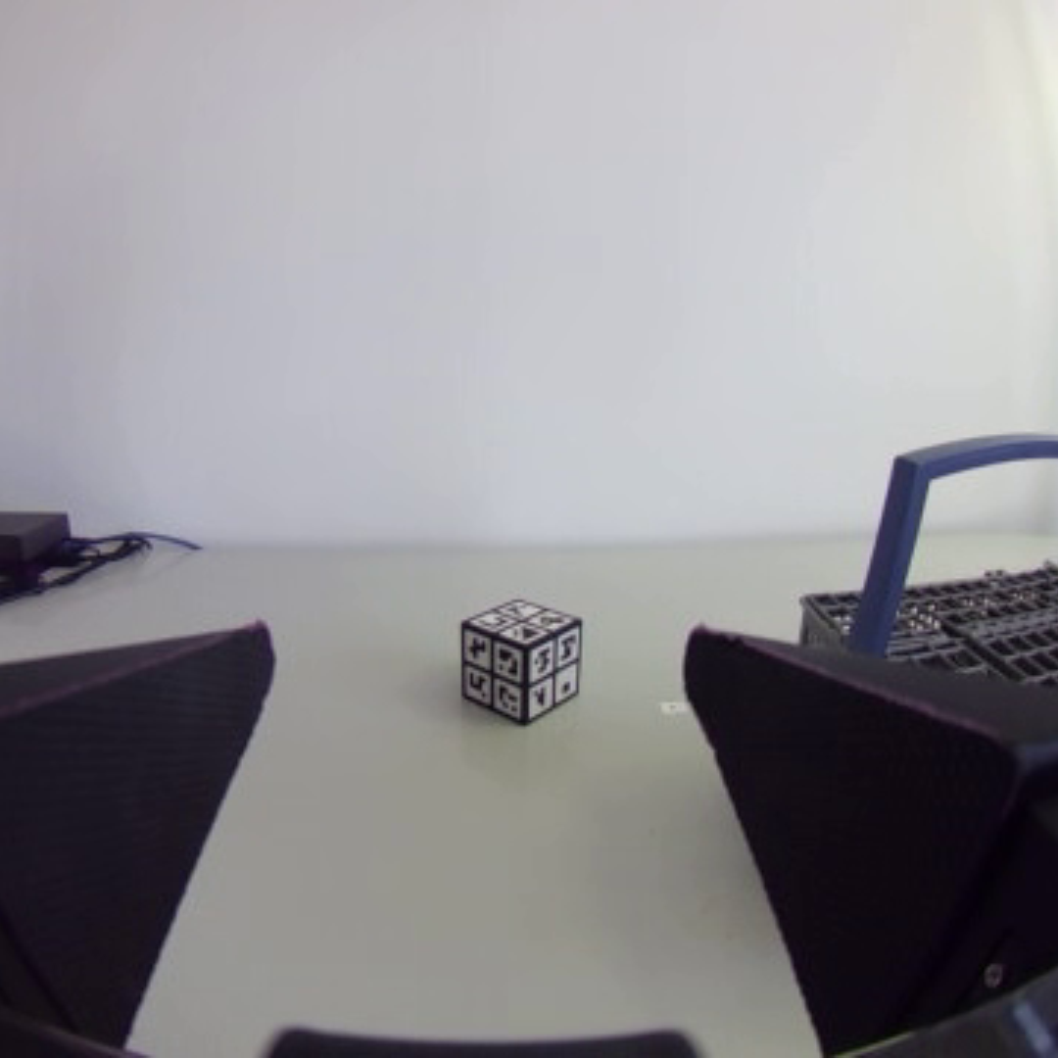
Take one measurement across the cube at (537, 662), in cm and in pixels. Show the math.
Physical size: about 8.1 cm
Endpoints: (462, 662), (580, 662)
Size in the image = 580 - 462 = 118 px
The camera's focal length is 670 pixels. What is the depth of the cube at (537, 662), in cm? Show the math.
Depth = focal length * physical size / size in the image = 670 * 8.1 / 118 = 46.0 cm
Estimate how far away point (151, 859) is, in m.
0.068
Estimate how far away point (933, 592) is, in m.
0.299
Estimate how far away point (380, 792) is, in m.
0.352
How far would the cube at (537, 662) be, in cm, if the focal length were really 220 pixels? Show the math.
Depth = focal length * physical size / size in the image = 220 * 8.1 / 118 = 15.1 cm
